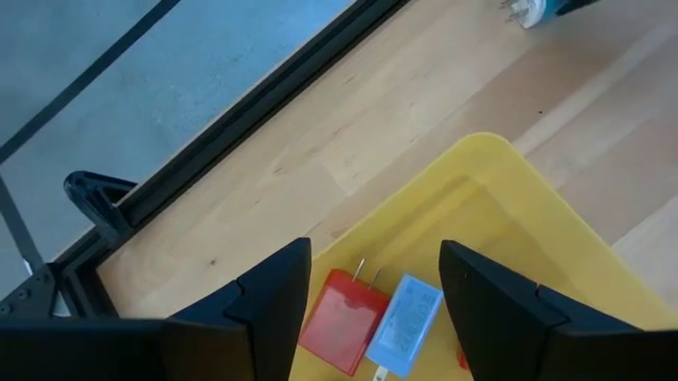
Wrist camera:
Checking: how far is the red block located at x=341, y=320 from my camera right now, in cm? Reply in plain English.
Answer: Measured from the camera, the red block located at x=341, y=320 is 22.7 cm away.
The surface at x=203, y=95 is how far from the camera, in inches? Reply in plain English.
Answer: The estimated depth of the surface at x=203, y=95 from the camera is 50.5 in.
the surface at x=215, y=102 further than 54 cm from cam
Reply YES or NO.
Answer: YES.
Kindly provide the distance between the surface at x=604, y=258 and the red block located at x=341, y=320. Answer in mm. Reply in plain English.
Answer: The surface at x=604, y=258 and the red block located at x=341, y=320 sit about 181 mm from each other.
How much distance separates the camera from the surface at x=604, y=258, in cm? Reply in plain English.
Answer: In this image, the depth of the surface at x=604, y=258 is roughly 22.8 cm.
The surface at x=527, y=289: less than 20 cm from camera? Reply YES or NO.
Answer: YES.
